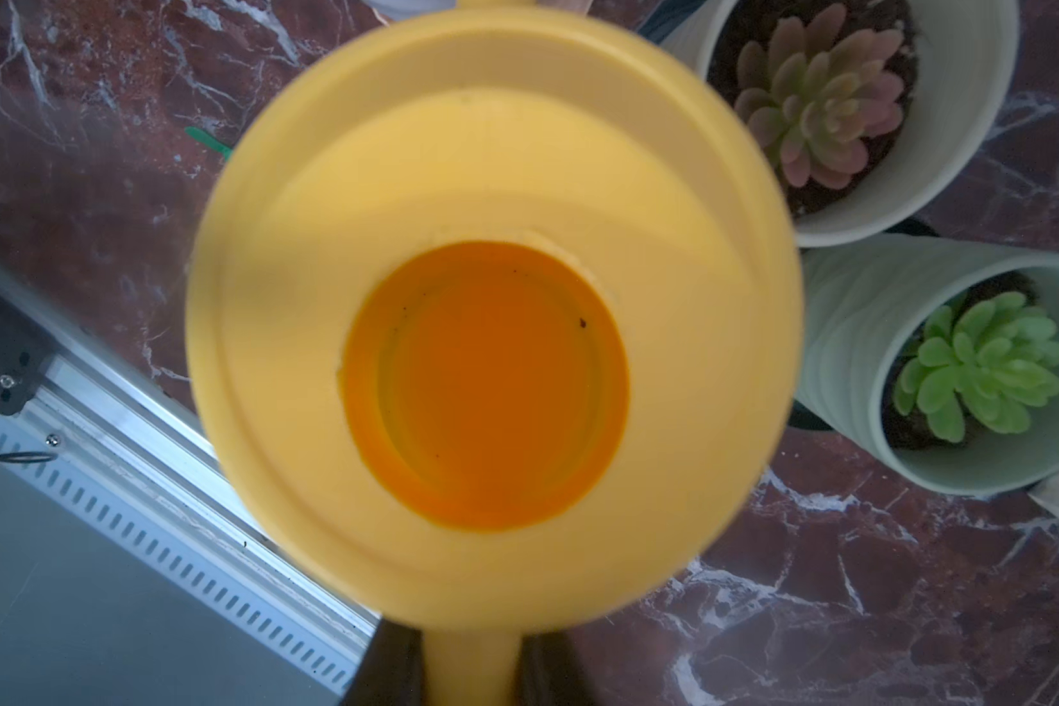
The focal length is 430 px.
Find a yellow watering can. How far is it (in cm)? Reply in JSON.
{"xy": [539, 156], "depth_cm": 6.6}
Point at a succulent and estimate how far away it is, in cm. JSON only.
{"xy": [821, 92], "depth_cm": 15.7}
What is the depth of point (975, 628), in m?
0.331
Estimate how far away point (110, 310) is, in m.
0.298
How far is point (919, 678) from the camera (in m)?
0.347
